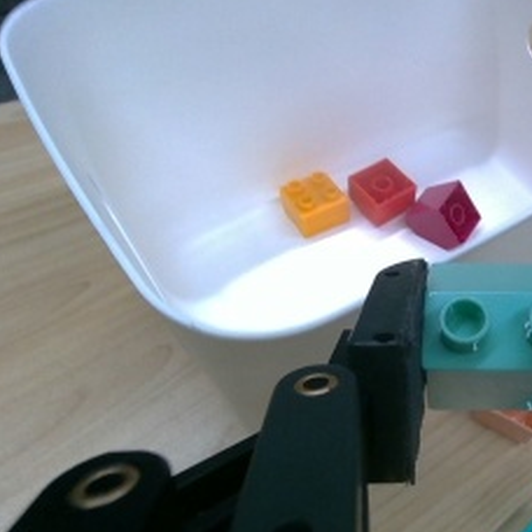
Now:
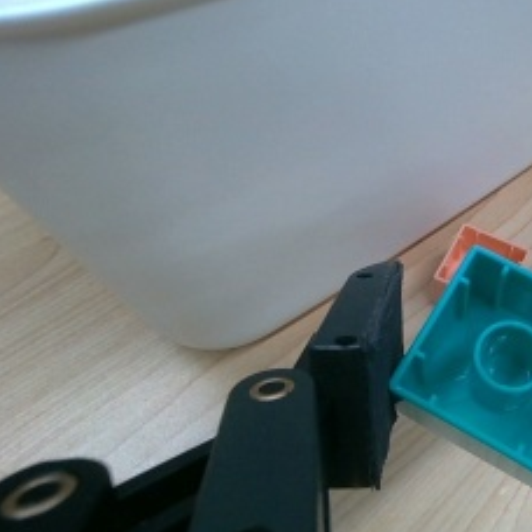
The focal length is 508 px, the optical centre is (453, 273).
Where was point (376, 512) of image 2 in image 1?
out of view
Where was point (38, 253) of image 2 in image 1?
[152, 358]
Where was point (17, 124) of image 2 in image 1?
[263, 363]
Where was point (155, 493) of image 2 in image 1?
on the gripper
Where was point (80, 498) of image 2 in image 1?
on the gripper
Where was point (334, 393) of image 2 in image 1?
on the gripper
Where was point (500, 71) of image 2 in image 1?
out of view
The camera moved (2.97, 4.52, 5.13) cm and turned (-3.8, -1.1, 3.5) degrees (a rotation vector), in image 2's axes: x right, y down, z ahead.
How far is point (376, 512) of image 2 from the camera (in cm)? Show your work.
Same point in image 1: out of view, so can't triangulate
Estimated depth ≈ 18.0 cm
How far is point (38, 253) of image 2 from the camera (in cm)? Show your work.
Same point in image 1: (152, 358)
Lens distortion: small
Corrected for the turn = (152, 358) rotated by (3.8, 1.1, -3.5) degrees = (173, 340)
Disparity in x = 173 − 38 = 135 px
Pixels from centre = 173 − 453 = -280 px
Depth = (focal length × move right − pixels from centre × move ahead) / disparity = (508 × 2.97 − (-280) × 5.13) / 135 = (1508.76 − (-1436.4)) / 135 = 2945.16 / 135 = 21.8 cm
